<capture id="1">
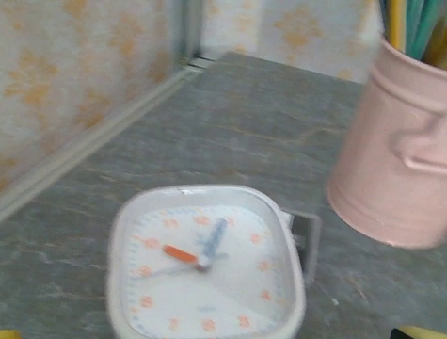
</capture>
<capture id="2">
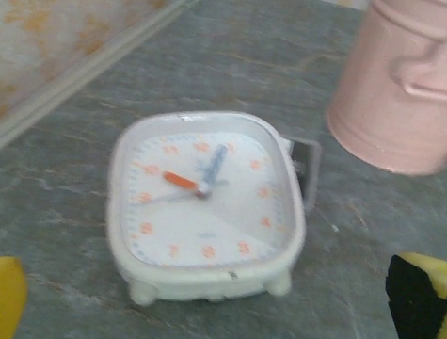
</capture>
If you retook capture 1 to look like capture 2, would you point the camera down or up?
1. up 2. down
2. down
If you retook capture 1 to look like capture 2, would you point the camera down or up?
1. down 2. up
1. down
